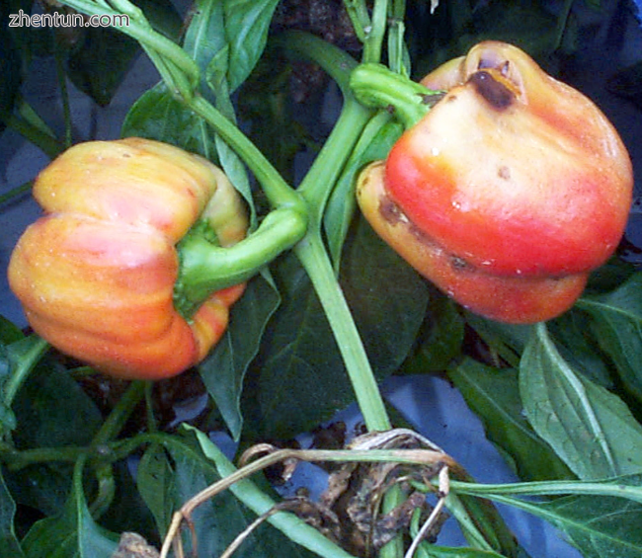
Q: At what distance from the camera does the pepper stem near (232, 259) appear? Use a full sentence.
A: Looking through the camera, the pepper stem near (232, 259) is about 0.433 meters away.
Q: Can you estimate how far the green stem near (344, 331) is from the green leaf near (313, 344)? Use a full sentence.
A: distance from the green leaf near (313, 344) to the green stem near (344, 331) is roughly 0.074 meters
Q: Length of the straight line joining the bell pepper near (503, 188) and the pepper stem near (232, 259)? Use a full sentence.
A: The direct distance between the bell pepper near (503, 188) and the pepper stem near (232, 259) works out to 0.093 meters.
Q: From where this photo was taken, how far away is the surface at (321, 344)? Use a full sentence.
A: The distance from the camera to the surface at (321, 344) is 0.504 meters.
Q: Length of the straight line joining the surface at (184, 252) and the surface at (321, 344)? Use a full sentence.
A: The straight-line distance between the surface at (184, 252) and the surface at (321, 344) is 0.092 meters.
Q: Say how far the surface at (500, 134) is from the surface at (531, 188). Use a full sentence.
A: In the real scene, the surface at (500, 134) and the surface at (531, 188) are separated by 0.019 meters, point to point.
